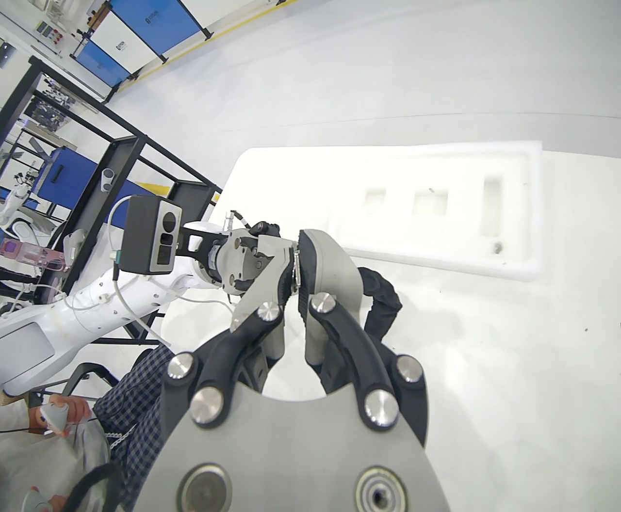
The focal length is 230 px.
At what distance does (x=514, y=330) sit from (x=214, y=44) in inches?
163.72

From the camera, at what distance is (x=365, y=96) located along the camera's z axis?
136.6 cm

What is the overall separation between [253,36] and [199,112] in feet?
3.55

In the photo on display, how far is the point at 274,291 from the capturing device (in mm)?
98

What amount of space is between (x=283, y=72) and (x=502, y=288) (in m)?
2.25

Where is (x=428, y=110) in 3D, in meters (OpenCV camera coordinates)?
(0.656, -0.708, 1.134)

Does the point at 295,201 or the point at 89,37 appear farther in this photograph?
the point at 89,37

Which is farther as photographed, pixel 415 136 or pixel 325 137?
pixel 325 137

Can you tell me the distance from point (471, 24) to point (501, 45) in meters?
0.28

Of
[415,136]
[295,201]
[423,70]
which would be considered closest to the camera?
[295,201]

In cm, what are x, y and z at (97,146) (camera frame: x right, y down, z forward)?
(-304.4, -152.6, 331.2)

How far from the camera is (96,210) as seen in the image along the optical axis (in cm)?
80.2

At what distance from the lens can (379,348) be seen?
78 millimetres

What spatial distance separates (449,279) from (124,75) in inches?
248.70

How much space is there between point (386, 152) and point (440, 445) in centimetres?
47.0

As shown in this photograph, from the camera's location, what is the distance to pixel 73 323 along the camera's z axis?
12.68 inches

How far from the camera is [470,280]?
0.33 meters

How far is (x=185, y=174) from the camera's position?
2.02 metres

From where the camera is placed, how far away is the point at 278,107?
1.75 m

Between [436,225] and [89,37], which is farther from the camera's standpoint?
[89,37]

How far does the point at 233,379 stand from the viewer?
64 millimetres

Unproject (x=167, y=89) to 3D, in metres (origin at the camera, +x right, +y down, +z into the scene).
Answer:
(-1.925, -2.304, 3.227)

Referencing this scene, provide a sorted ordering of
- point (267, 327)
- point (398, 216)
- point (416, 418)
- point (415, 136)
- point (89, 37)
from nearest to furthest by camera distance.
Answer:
1. point (416, 418)
2. point (267, 327)
3. point (398, 216)
4. point (415, 136)
5. point (89, 37)
